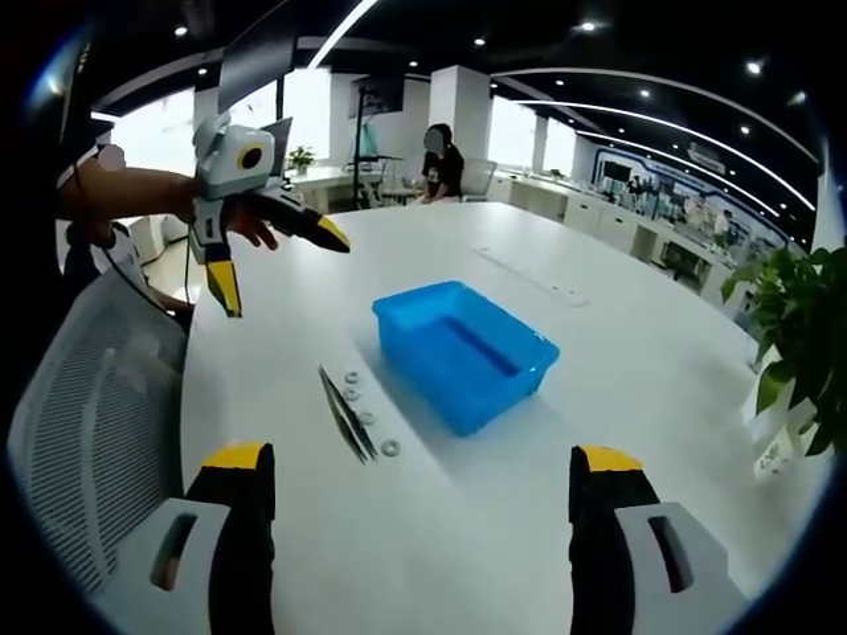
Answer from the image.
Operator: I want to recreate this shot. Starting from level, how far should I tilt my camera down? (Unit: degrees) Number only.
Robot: 34
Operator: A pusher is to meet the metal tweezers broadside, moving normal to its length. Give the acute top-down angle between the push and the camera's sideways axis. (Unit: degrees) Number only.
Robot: 33
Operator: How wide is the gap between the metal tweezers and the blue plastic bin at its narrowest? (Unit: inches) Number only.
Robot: 2.3
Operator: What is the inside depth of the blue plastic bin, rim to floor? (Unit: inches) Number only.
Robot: 2.0
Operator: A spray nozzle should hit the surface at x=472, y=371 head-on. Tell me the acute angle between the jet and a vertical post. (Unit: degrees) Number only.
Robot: 0
